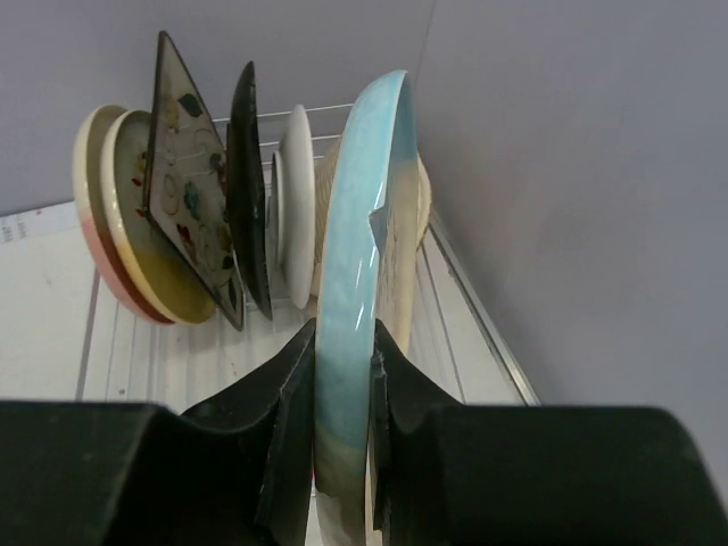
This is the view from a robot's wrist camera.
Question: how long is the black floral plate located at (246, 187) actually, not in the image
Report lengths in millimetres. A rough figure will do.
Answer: 189 mm

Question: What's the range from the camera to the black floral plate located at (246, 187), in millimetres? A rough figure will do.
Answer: 342 mm

